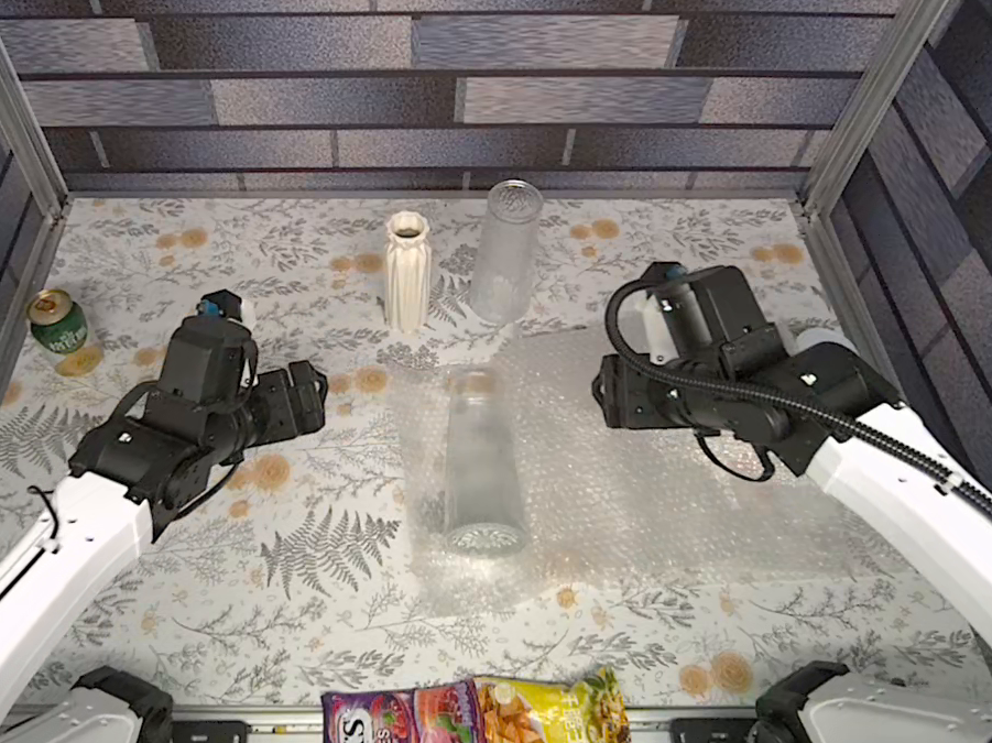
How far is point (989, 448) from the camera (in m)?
0.908
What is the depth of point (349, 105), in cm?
115.8
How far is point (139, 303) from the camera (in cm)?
111.2
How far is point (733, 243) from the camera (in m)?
1.185
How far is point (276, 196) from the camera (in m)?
1.245
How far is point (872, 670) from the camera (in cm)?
81.3
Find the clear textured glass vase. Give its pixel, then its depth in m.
(504, 280), 1.007 m
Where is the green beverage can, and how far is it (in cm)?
(58, 324), 95.5 cm
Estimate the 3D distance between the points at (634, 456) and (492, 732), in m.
0.359
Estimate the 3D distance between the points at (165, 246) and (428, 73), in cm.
45.5
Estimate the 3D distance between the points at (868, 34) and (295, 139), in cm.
80.0
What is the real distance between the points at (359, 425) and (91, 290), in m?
0.438
